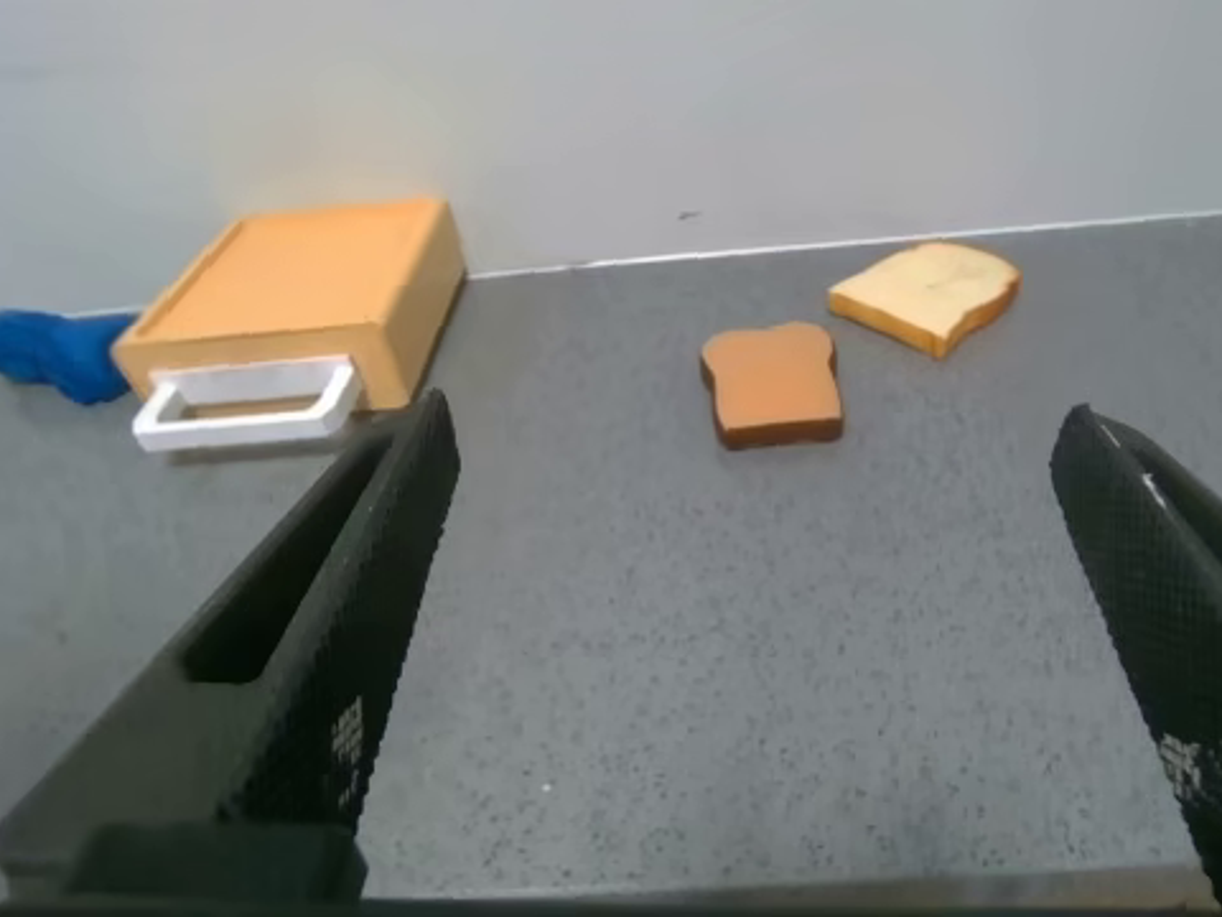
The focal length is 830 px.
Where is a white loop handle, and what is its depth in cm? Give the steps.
Position in the image: (322, 378)
Endpoints: (142, 412), (358, 395)
Size in pixels = √((358 − 142)² + (412 − 395)²) = 217 px
Real size ≈ 15.2 cm
Depth = focal length × real size ÷ size in pixels = 830 × 15.2 ÷ 217 = 58.1 cm
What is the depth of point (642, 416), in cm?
58.7
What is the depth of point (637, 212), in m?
0.740
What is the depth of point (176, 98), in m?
0.676
